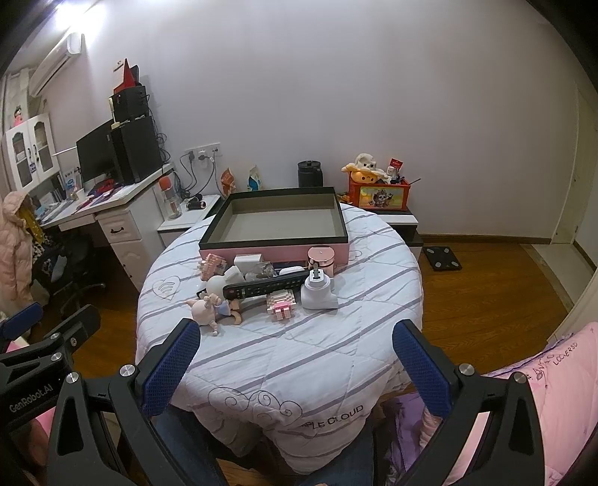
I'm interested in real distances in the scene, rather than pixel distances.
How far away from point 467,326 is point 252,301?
49.52 inches

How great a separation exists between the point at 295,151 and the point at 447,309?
4.236 ft

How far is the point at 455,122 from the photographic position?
1.012 meters

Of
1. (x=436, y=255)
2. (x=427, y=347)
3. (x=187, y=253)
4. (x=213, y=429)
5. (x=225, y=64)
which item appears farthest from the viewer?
(x=436, y=255)

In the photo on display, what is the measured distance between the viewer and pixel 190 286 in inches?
15.73

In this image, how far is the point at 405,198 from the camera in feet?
3.747

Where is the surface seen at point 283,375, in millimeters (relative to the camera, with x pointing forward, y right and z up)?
(262, -14, -149)

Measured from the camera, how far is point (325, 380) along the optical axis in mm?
255

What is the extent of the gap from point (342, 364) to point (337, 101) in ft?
4.232

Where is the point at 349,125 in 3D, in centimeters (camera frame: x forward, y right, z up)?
(114.1, 31.4, 74.9)

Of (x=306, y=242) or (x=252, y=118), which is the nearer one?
(x=306, y=242)

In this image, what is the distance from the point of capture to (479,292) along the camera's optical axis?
1.155 m

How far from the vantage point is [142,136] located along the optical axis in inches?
39.01

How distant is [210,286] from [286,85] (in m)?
1.195

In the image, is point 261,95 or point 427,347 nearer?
point 427,347

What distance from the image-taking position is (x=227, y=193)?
1.327 meters

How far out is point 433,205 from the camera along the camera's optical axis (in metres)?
1.399

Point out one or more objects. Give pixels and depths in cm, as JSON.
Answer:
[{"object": "pig figurine", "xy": [206, 312], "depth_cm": 31.7}, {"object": "scale", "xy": [443, 258], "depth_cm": 140.7}, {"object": "pink block toy", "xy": [280, 305], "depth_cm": 32.8}, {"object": "white charger", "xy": [247, 259], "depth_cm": 39.9}, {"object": "round table", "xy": [336, 355], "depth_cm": 27.9}, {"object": "black remote", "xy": [271, 288], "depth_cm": 35.1}]
